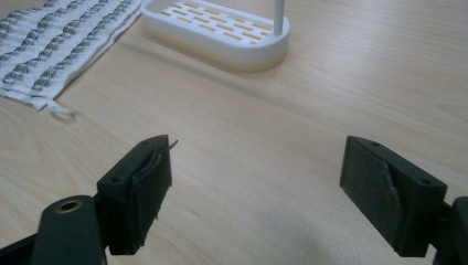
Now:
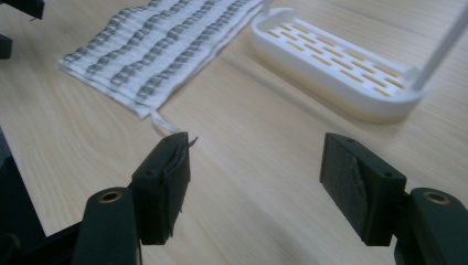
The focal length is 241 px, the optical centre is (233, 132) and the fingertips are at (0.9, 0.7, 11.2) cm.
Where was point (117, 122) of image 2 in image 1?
[12, 116]
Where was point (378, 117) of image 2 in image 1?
[254, 65]
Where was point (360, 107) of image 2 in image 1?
[238, 59]
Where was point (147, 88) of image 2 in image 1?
[43, 81]
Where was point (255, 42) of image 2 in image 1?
[148, 23]
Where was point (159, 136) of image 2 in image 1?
[58, 121]
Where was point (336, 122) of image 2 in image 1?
[224, 77]
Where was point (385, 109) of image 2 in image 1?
[256, 56]
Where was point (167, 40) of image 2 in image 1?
[64, 35]
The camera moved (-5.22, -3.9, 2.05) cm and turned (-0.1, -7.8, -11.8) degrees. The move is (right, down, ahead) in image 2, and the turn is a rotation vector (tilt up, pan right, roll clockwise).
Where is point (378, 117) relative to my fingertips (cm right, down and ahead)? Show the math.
Match in image 1: (254, 65)
Lens distortion: small
Corrected for the turn = (254, 65) rotated by (0.1, 7.8, 11.8) degrees = (301, 72)
Disparity in x = 301 - 378 = -77 px
Pixels from centre = 301 - 233 = 68 px
Depth = (focal length * move right - pixels from centre * move ahead) / disparity = (241 * (-5.22) - 68 * 2.05) / (-77) = (-1258.02 - 139.4) / (-77) = -1397.42 / (-77) = 18.1 cm
Right of the camera = (x - centre x) * depth / focal length = (378 - 233) * 18.1 / 241 = 10.9 cm
Down from the camera = (y - centre y) * depth / focal length = (117 - 132) * 18.1 / 241 = -1.1 cm
Offset = (right, down, depth) - fingertips = (10.9, -1.1, 18.1) - (0.9, 0.7, 11.2) = (10.0, -1.8, 6.9) cm
Would the fingertips close on that exact spot? no
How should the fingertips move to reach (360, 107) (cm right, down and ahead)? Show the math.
Match in image 1: (238, 59)
Lens distortion: small
Corrected for the turn = (238, 59) rotated by (0.1, 7.8, 11.8) degrees = (286, 63)
Disparity in x = 286 - 360 = -74 px
Pixels from centre = 286 - 233 = 53 px
Depth = (focal length * move right - pixels from centre * move ahead) / disparity = (241 * (-5.22) - 53 * 2.05) / (-74) = (-1258.02 - 108.65) / (-74) = -1366.67 / (-74) = 18.5 cm
Right of the camera = (x - centre x) * depth / focal length = (360 - 233) * 18.5 / 241 = 9.7 cm
Down from the camera = (y - centre y) * depth / focal length = (107 - 132) * 18.5 / 241 = -1.9 cm
Offset = (right, down, depth) - fingertips = (9.7, -1.9, 18.5) - (0.9, 0.7, 11.2) = (8.8, -2.6, 7.3) cm
Would the fingertips close on that exact spot? no
